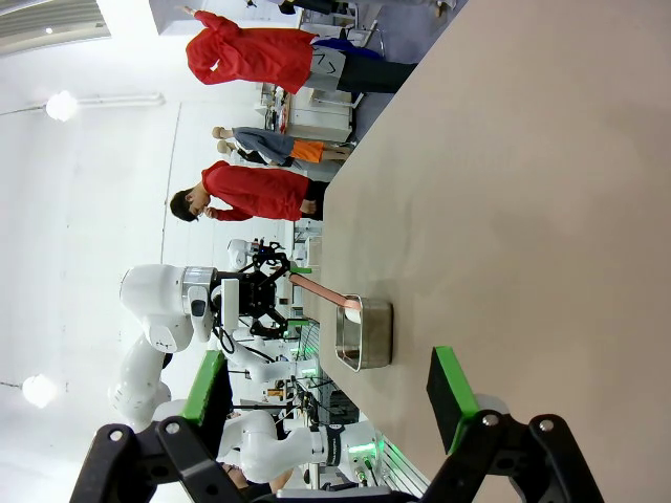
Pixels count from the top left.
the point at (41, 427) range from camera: 3.42m
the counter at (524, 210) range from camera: 0.31m
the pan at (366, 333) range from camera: 0.57m
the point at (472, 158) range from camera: 0.40m
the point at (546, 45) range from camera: 0.26m
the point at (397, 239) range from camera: 0.61m
